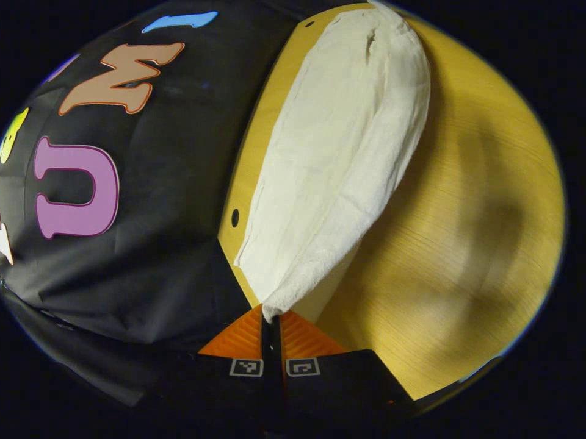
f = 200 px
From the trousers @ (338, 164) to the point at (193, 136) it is 15 in.
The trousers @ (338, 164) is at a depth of 9 in.
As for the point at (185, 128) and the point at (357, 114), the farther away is the point at (185, 128).
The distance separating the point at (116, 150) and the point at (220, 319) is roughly 26 in.
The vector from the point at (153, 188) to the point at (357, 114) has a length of 19 in.
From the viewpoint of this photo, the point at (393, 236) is 7 in away.
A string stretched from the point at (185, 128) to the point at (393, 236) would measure 20 in.
